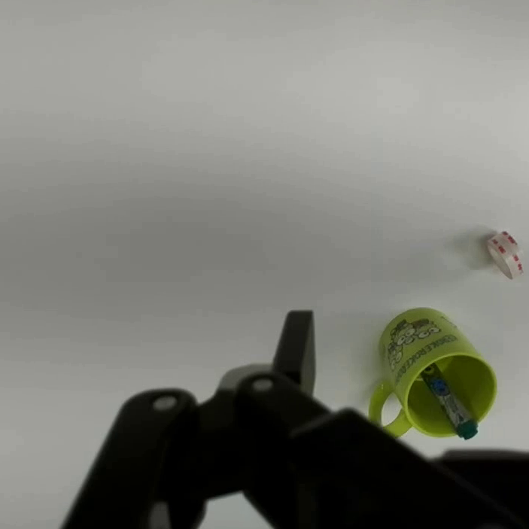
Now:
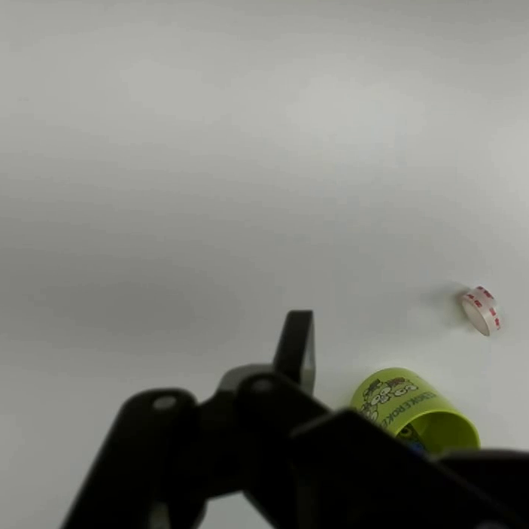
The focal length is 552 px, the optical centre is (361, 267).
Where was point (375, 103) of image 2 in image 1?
[398, 53]
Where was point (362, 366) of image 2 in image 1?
[389, 305]
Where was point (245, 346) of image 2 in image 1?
[280, 292]
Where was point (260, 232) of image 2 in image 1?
[289, 187]
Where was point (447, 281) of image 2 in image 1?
[473, 224]
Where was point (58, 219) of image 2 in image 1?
[103, 184]
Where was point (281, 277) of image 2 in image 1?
[310, 228]
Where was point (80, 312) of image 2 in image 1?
[131, 266]
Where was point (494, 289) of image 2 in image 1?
[517, 234]
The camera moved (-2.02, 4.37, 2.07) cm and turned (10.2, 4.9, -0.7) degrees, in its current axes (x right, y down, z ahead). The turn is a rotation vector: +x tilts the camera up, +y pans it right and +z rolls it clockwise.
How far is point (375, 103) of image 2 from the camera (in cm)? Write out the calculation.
Match in image 1: (398, 53)
Lens distortion: small
Without the rotation = (398, 53) rotated by (-10.2, -4.9, 0.7) degrees = (352, 160)
Disparity in y = 160 - 103 = 57 px
Pixels from centre = 160 - 267 = -107 px
Depth = (focal length · move down - pixels from centre · move ahead) / disparity = (552 · 4.37 - (-107) · 2.07) / 57 = (2412.24 - (-221.49)) / 57 = 2633.73 / 57 = 46.2 cm
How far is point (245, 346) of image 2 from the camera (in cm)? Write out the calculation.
Match in image 1: (280, 292)
Lens distortion: small
Without the rotation = (280, 292) rotated by (-10.2, -4.9, 0.7) degrees = (227, 392)
Disparity in y = 392 - 346 = 46 px
Pixels from centre = 392 - 267 = 125 px
Depth = (focal length · move down - pixels from centre · move ahead) / disparity = (552 · 4.37 - 125 · 2.07) / 46 = (2412.24 - 258.75) / 46 = 2153.49 / 46 = 46.8 cm
